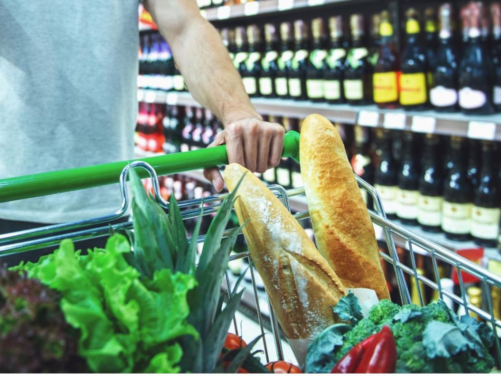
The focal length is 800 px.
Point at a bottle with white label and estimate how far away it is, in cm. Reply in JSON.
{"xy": [486, 199], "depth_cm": 203.7}
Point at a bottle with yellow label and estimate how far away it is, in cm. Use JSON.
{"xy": [414, 67], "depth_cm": 219.1}
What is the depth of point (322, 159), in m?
1.138
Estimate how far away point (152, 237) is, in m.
0.922
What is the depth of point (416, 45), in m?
2.218
